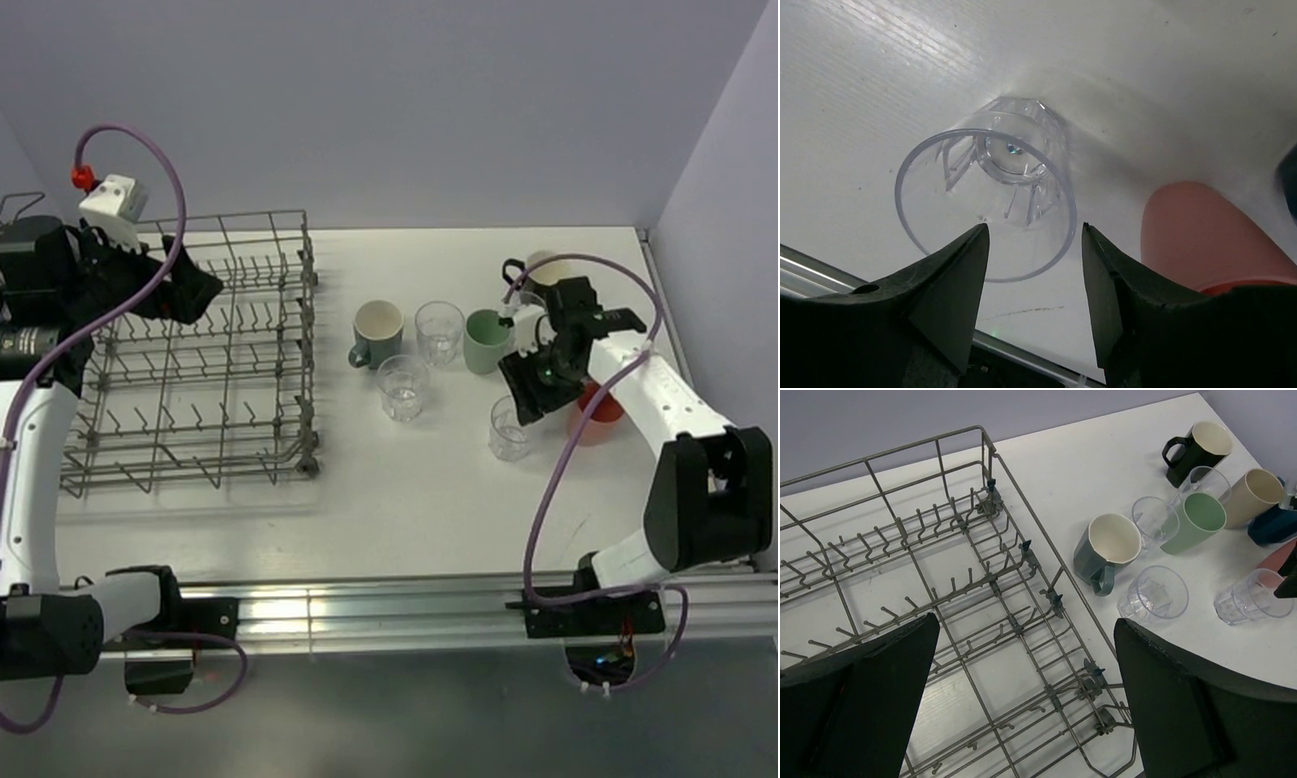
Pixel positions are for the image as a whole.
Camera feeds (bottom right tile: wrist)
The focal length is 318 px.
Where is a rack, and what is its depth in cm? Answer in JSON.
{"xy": [1027, 633], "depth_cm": 49.0}
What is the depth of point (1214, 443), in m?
0.585
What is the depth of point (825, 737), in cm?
7.4
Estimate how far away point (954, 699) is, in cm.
43.4
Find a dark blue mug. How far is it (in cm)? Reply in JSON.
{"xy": [1272, 527], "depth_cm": 59.8}
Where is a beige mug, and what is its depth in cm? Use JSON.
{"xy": [1254, 490], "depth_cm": 60.0}
